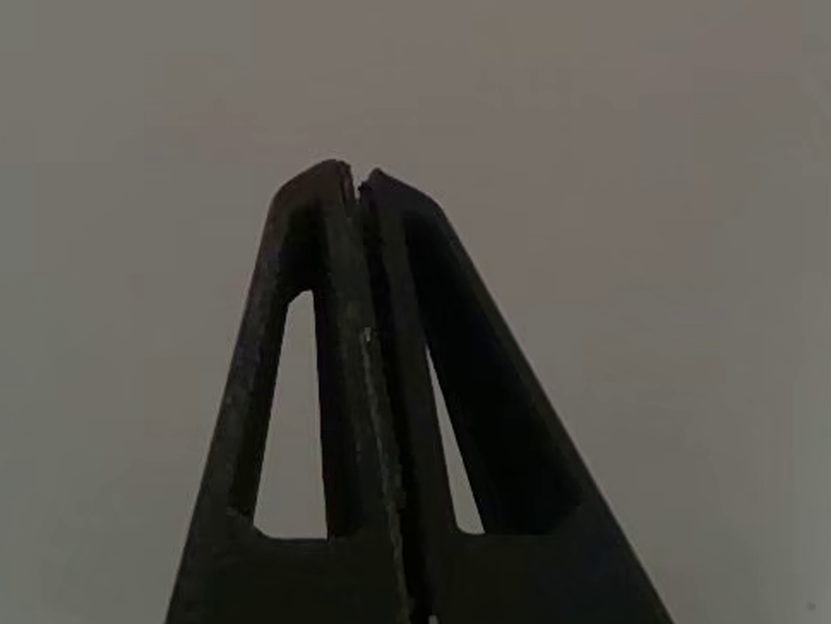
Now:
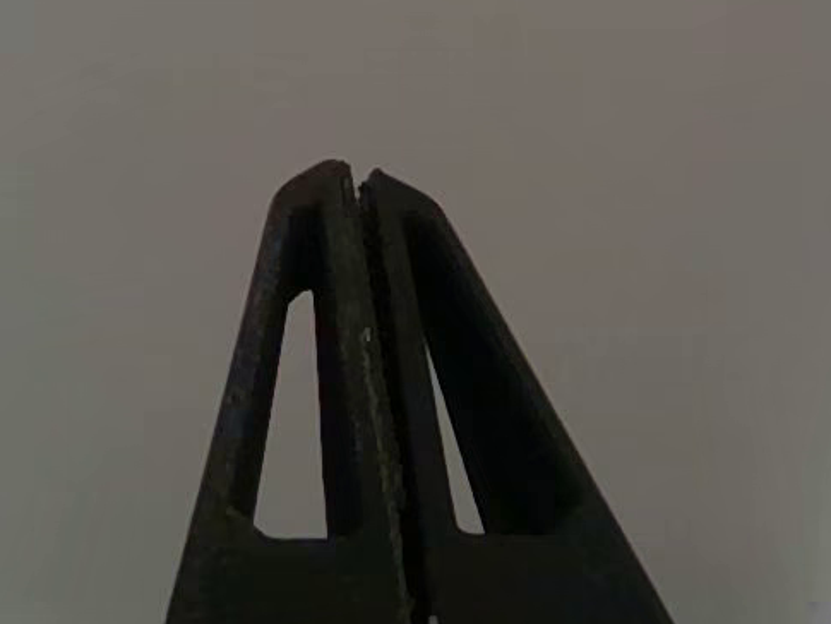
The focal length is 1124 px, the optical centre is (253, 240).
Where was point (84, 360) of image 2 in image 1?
[84, 363]
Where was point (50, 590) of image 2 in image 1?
[50, 593]
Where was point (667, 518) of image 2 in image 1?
[665, 520]
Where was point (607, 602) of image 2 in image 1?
on the gripper
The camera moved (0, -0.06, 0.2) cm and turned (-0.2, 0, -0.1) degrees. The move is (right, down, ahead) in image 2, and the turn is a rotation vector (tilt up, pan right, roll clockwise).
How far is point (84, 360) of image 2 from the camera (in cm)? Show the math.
In image 1: (84, 363)
Lens distortion: small
Without the rotation = (84, 363) rotated by (0.2, 0, 0.1) degrees = (84, 359)
Disparity in y = 359 - 360 = -1 px, too small to triangulate
Estimated depth ~ 61.6 cm
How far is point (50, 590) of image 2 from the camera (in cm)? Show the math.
In image 1: (50, 593)
Lens distortion: small
Without the rotation = (50, 593) rotated by (0.2, 0, 0.1) degrees = (50, 588)
Disparity in y = 588 - 590 = -2 px, too small to triangulate
Estimated depth ~ 76.4 cm
